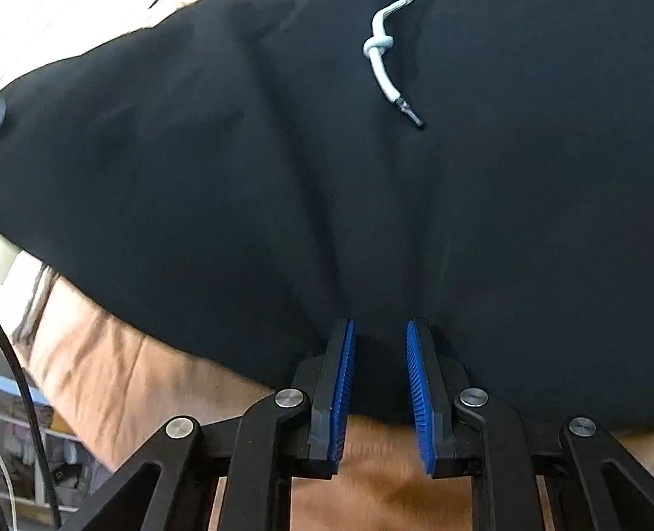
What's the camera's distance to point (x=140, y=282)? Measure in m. Around 0.152 m
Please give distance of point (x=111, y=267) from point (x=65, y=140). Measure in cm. Around 7.8 cm
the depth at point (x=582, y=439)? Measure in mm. Around 56 mm
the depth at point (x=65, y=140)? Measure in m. Around 0.154 m
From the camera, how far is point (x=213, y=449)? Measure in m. Around 0.071 m
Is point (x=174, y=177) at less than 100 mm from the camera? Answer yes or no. No
